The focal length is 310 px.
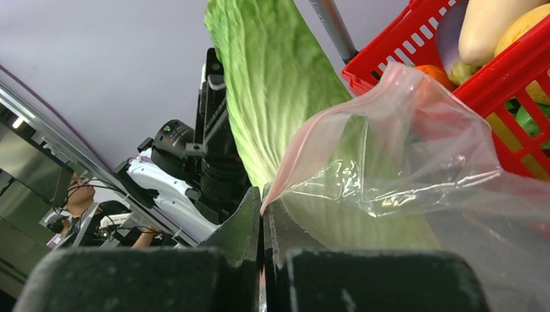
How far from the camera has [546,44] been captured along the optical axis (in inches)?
7.62

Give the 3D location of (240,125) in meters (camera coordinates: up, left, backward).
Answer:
(0.019, 0.021, -0.188)

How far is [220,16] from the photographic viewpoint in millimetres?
205

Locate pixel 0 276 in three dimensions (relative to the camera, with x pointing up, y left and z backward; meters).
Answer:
(-1.719, 3.927, -4.259)

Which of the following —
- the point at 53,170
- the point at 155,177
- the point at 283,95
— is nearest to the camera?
the point at 283,95

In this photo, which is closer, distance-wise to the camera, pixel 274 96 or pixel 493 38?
pixel 274 96

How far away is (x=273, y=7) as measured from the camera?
0.658ft

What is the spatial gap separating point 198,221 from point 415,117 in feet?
1.65

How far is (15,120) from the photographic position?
2.505ft

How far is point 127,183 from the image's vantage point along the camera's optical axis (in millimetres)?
550

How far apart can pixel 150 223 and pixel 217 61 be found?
659mm

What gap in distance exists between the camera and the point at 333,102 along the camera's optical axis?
0.592 ft

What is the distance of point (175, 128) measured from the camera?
1.261 ft

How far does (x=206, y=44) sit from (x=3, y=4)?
477mm

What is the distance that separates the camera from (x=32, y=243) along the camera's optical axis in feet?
14.16

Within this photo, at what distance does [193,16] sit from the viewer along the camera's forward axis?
736mm

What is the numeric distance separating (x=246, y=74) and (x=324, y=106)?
0.172 ft

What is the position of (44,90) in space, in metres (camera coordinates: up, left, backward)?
(0.167, 0.592, -0.768)

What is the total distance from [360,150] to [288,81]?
6.0 cm

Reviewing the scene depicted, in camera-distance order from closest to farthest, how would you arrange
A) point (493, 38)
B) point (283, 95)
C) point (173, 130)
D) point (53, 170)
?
point (283, 95) → point (493, 38) → point (173, 130) → point (53, 170)

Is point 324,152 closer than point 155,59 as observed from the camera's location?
Yes

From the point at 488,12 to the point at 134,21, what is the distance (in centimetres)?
72.1
